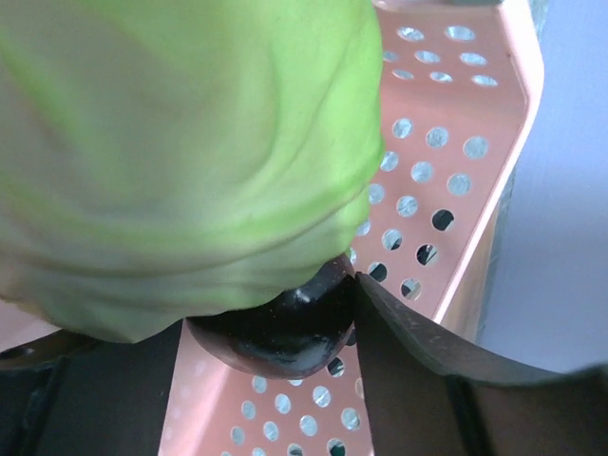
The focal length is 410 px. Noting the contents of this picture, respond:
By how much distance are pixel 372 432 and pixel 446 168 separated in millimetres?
98

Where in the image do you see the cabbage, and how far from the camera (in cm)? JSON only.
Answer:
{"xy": [142, 152], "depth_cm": 5.0}

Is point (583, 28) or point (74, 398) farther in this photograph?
point (583, 28)

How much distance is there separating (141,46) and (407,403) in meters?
0.08

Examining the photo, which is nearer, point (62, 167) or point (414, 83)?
point (62, 167)

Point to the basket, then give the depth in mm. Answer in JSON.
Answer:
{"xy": [446, 180], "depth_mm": 160}

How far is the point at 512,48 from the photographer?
117 mm

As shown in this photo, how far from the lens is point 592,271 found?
46.1 centimetres

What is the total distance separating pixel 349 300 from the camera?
0.445ft

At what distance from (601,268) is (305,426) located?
42.3cm

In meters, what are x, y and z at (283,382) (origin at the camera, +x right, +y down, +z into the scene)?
(-0.010, 0.071, 0.188)

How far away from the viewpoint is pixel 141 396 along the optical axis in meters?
0.10

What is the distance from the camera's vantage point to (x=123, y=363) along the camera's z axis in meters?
0.09

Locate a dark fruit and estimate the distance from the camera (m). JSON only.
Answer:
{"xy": [279, 328], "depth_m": 0.122}

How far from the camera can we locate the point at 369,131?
73 millimetres

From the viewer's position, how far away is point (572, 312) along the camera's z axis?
0.51m

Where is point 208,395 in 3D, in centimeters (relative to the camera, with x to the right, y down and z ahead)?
(-4.8, 8.5, 20.4)

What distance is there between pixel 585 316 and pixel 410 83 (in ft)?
1.59

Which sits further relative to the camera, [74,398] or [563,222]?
[563,222]

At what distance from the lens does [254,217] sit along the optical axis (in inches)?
2.37
